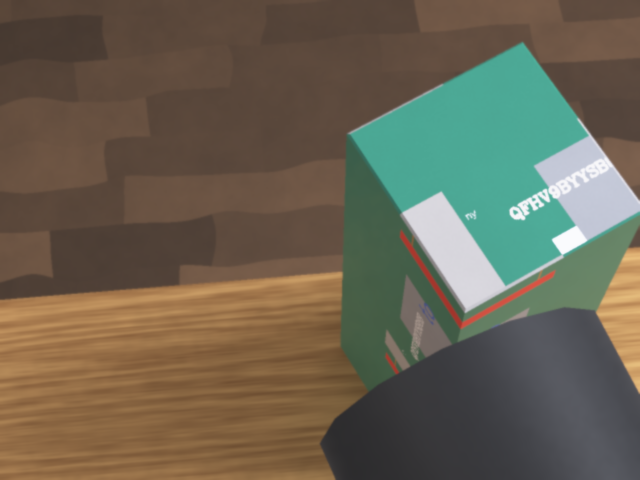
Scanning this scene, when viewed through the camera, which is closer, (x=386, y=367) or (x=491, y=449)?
(x=491, y=449)

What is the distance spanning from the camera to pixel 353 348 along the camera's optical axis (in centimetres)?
62.7

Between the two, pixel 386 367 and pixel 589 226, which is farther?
pixel 386 367

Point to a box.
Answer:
(474, 215)

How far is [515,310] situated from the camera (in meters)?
0.468

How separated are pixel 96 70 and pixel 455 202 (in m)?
1.323

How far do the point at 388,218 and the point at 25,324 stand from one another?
0.252 meters

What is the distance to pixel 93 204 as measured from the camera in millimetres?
1656

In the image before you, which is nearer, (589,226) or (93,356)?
(589,226)

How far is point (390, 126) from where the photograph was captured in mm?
461

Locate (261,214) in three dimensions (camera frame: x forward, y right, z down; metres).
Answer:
(1.651, -0.066, -0.029)

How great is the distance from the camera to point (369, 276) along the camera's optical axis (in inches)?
20.88

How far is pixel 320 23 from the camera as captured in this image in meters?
1.748

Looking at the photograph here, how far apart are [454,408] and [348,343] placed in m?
0.334

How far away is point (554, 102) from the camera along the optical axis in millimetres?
464

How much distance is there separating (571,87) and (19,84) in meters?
0.650

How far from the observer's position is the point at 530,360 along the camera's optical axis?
301mm

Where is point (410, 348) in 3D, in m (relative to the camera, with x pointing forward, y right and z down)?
(0.527, 0.033, 0.039)
